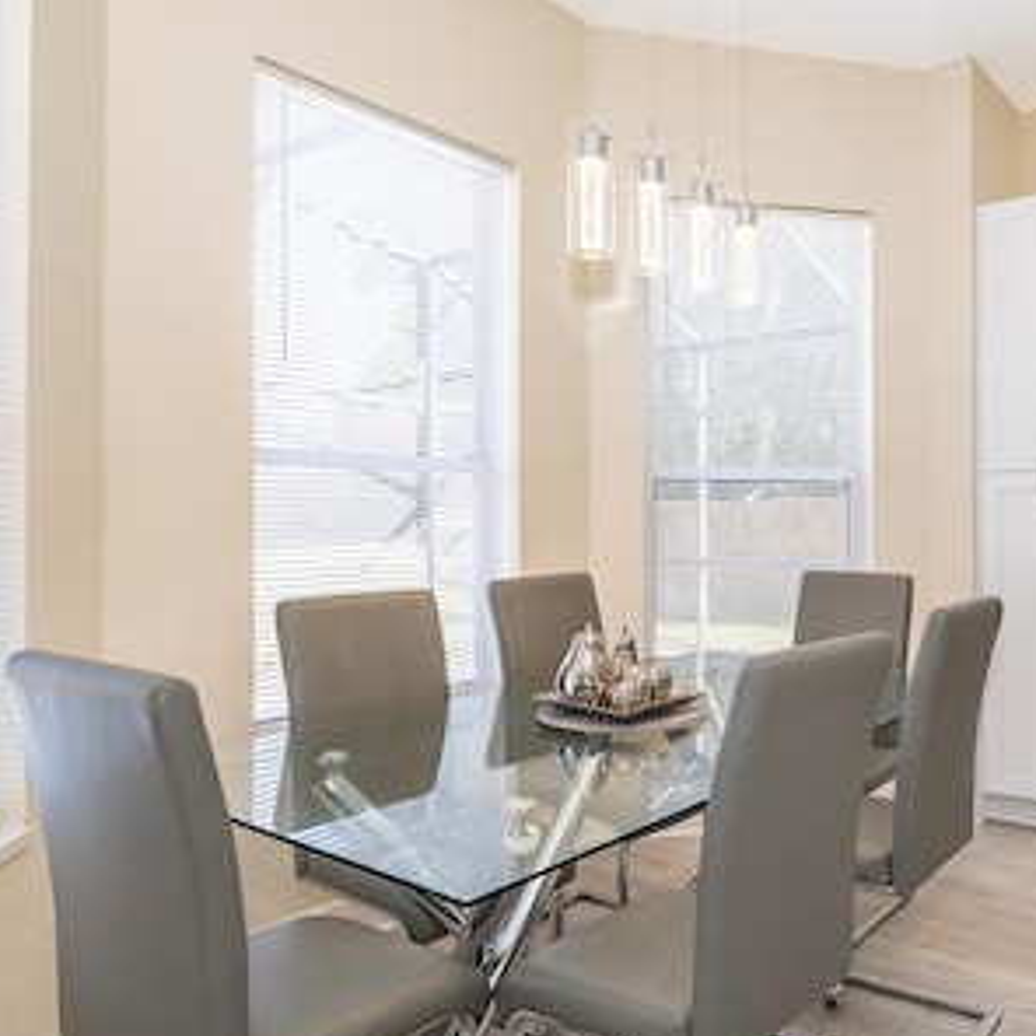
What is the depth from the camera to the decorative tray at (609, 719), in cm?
227.9
